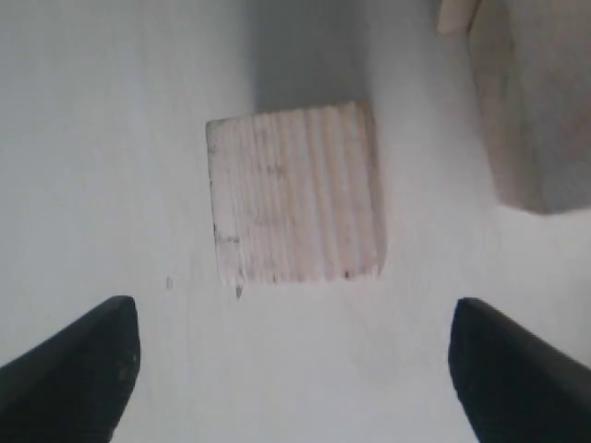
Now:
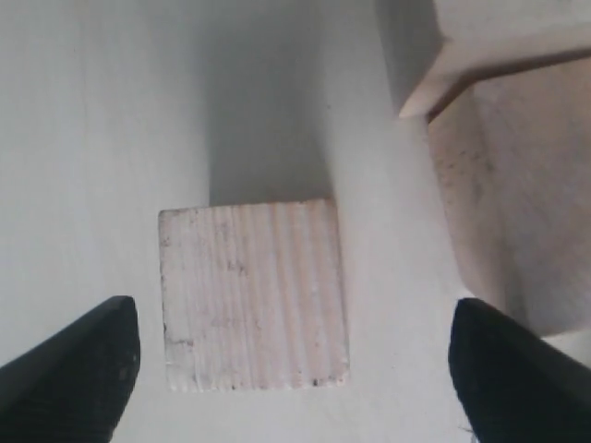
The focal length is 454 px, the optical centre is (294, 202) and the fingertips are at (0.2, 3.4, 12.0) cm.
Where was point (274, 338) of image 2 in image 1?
[309, 234]
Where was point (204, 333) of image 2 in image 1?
[248, 232]
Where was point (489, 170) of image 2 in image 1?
[512, 48]
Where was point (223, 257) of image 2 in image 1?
[263, 161]
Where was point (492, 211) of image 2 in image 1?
[516, 96]
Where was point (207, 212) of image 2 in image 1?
[247, 121]
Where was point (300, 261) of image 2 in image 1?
[332, 163]
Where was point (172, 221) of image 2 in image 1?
[217, 130]
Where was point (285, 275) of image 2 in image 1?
[319, 176]
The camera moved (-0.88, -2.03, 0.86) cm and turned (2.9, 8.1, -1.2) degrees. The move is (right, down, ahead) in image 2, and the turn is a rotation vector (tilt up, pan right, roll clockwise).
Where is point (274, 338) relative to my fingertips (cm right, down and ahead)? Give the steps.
In image 1: (309, 234)
Lens distortion: small
Without the rotation = (309, 234) rotated by (-2.9, -8.1, 1.2) degrees = (244, 257)
Parallax in y = 257 − 338 = -81 px
Pixels from centre = 257 − 202 = 55 px
Depth = (focal length × move down − pixels from centre × move ahead) ÷ parallax = (454 × (-2.03) − 55 × 0.86) ÷ (-81) = (-921.62 − 47.3) ÷ (-81) = -968.92 ÷ (-81) = 12.0 cm
Right of the camera = (x − centre x) × depth ÷ focal length = (274 − 294) × 12.0 ÷ 454 = -0.5 cm
Down from the camera = (y − centre y) × depth ÷ focal length = (338 − 202) × 12.0 ÷ 454 = 3.6 cm
From the fingertips = (right, down, depth) − fingertips = (-0.5, 3.6, 12.0) − (0.2, 3.4, 12.0) = (-0.7, 0.2, 0.0) cm
Between the fingers? yes
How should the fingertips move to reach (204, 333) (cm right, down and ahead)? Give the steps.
In image 1: (248, 232)
Lens distortion: small
Without the rotation = (248, 232) rotated by (-2.9, -8.1, 1.2) degrees = (180, 255)
Parallax in y = 255 − 333 = -78 px
Pixels from centre = 255 − 202 = 53 px
Depth = (focal length × move down − pixels from centre × move ahead) ÷ parallax = (454 × (-2.03) − 53 × 0.86) ÷ (-78) = (-921.62 − 45.58) ÷ (-78) = -967.2 ÷ (-78) = 12.4 cm
Right of the camera = (x − centre x) × depth ÷ focal length = (204 − 294) × 12.4 ÷ 454 = -2.5 cm
Down from the camera = (y − centre y) × depth ÷ focal length = (333 − 202) × 12.4 ÷ 454 = 3.6 cm
From the fingertips = (right, down, depth) − fingertips = (-2.5, 3.6, 12.4) − (0.2, 3.4, 12.0) = (-2.7, 0.2, 0.4) cm
Between the fingers? maybe
